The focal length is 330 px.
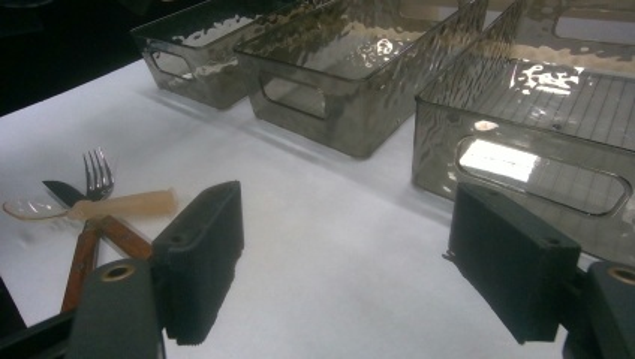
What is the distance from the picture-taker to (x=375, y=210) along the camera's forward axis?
24.6cm

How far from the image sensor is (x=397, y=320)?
18.4 centimetres

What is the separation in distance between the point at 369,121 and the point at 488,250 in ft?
0.63

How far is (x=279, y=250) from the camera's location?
0.751ft

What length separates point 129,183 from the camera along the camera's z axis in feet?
1.00

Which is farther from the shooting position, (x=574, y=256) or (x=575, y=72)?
(x=575, y=72)

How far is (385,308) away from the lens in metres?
0.19

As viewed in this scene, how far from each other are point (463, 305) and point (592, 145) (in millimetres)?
106

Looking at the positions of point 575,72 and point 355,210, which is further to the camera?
point 575,72

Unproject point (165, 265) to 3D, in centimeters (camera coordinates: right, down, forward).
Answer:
(-3.0, 1.7, 6.5)

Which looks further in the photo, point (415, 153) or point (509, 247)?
point (415, 153)

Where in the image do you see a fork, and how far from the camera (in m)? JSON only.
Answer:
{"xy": [96, 174], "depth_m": 0.316}

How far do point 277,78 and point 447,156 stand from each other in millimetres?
167

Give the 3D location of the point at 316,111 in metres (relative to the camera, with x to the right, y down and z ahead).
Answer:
(0.000, -0.064, 0.306)

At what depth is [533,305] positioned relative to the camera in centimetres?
7.1

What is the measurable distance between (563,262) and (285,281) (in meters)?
0.17

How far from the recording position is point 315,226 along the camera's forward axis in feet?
0.79

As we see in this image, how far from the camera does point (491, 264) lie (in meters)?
0.08
